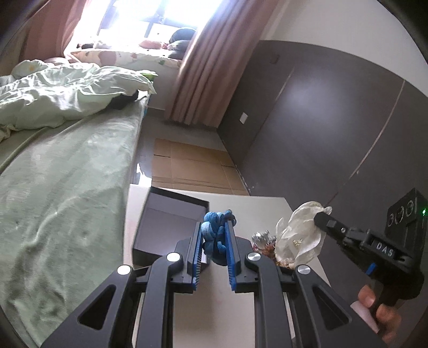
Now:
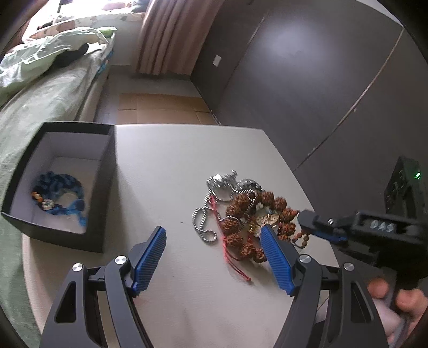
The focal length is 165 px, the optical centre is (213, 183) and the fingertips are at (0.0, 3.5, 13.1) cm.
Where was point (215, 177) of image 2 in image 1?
[257, 235]
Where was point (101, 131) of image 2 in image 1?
[196, 201]
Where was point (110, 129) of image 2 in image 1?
[205, 205]
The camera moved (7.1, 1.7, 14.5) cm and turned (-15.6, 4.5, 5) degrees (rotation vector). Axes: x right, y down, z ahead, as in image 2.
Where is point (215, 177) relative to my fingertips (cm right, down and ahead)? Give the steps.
Match in image 1: (257, 235)
Lens distortion: too large to triangulate
Estimated depth ≈ 22.6 cm
Right of the camera = (x - centre x) × depth / focal length = (215 - 213) × 22.6 / 165 = 0.3 cm
Down from the camera = (y - centre y) × depth / focal length = (177 - 183) × 22.6 / 165 = -0.8 cm
From the fingertips = (right, down, depth) - fingertips = (0.3, -0.8, 22.6) - (0.0, 3.5, 13.1) = (0.3, -4.3, 9.5) cm
Between the fingers? no
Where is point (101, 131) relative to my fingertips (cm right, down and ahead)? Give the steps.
Match in image 1: (196, 201)
Lens distortion: too large to triangulate
Estimated depth ≈ 13.6 cm
Right of the camera ≈ -11.7 cm
Down from the camera ≈ -5.5 cm
From the fingertips = (right, down, depth) - fingertips = (-11.7, -5.5, 13.6) - (0.0, 3.5, 13.1) = (-11.7, -9.0, 0.5) cm
Between the fingers? no
